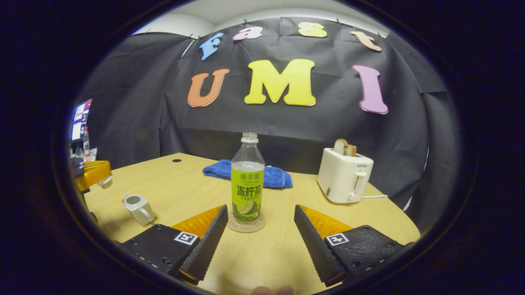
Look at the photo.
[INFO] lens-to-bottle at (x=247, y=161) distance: 202 millimeters
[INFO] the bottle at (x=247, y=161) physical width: 50 millimeters
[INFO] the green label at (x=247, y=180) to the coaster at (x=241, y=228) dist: 112 millimeters
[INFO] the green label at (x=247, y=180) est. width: 50 millimeters
